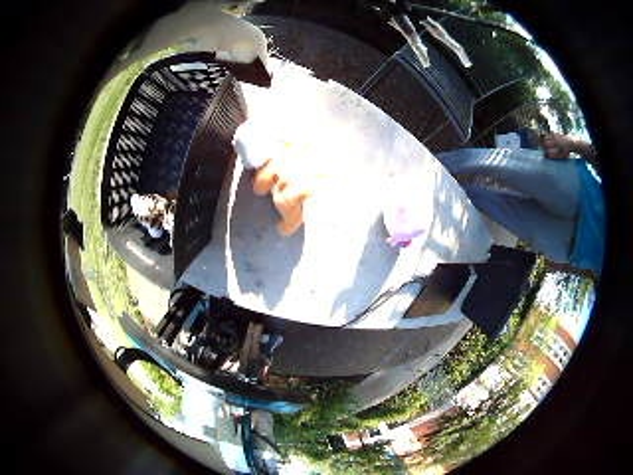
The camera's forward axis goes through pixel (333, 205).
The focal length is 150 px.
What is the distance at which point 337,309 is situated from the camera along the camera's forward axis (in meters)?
0.385

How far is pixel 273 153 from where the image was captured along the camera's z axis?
203 mm

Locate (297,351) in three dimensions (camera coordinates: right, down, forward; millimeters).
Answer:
(-301, 1206, 1043)

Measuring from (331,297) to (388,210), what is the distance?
265mm

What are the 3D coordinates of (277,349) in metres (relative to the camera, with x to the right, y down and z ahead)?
(-0.470, 1.162, 0.997)

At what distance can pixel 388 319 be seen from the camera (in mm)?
456

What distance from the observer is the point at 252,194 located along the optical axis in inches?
10.63

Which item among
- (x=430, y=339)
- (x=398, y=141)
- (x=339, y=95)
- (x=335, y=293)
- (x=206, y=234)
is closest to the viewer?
(x=206, y=234)

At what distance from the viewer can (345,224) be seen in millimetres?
327

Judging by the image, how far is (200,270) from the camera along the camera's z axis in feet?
0.907

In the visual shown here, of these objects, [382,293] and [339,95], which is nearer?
[339,95]

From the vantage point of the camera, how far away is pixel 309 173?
219mm

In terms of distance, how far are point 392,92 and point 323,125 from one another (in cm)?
96.5

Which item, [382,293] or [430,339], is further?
[430,339]

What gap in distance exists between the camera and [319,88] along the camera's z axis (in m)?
0.255

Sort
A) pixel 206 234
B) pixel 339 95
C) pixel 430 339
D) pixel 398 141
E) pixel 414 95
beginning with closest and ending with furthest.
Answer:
pixel 206 234
pixel 339 95
pixel 398 141
pixel 414 95
pixel 430 339

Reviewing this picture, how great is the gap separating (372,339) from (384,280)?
134.2cm

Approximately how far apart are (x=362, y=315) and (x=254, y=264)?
0.342 meters

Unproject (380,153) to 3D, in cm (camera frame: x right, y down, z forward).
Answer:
(11.4, -14.9, 31.6)

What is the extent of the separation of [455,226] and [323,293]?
1.636 ft

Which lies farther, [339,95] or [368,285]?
[368,285]

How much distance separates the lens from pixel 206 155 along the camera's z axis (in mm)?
154

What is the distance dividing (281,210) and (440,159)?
33.91 inches
